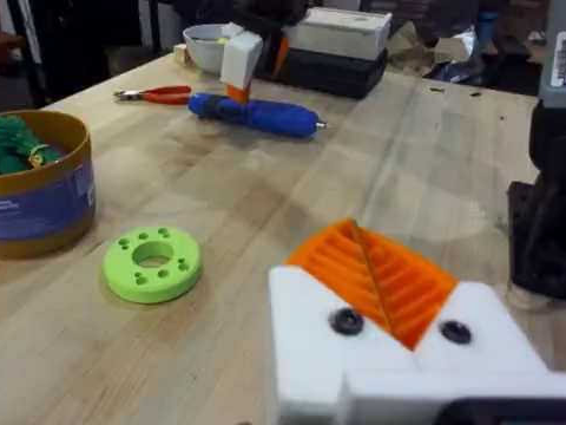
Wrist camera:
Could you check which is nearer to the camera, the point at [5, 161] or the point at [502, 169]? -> point at [5, 161]
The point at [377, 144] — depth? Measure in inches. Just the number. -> 25.8
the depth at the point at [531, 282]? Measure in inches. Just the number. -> 16.6
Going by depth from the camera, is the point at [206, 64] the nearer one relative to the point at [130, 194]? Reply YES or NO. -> NO
